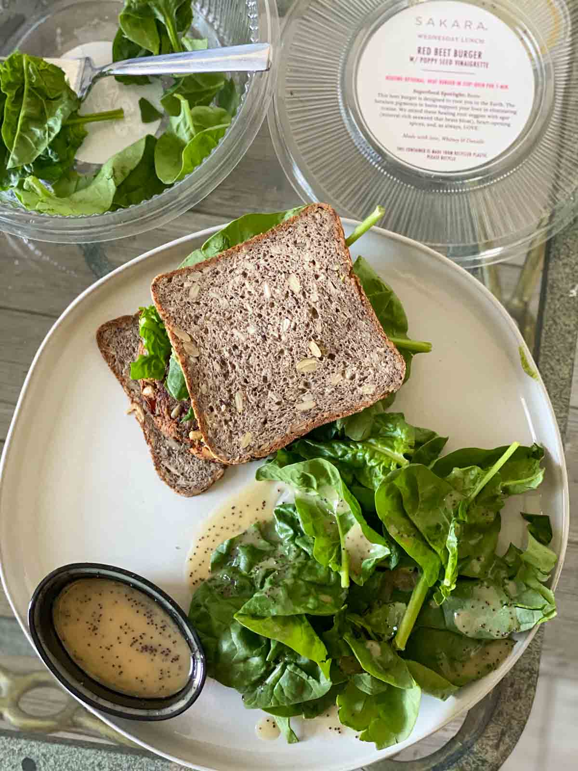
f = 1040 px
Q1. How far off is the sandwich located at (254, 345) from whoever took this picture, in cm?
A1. 48.7 cm

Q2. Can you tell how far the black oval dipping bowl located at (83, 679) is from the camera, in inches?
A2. 19.2 in

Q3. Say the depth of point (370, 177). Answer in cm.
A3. 53.4 cm

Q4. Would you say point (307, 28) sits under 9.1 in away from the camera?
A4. nope

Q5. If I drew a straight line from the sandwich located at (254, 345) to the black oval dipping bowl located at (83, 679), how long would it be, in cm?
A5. 17.6 cm

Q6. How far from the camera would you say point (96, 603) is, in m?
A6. 0.494 m

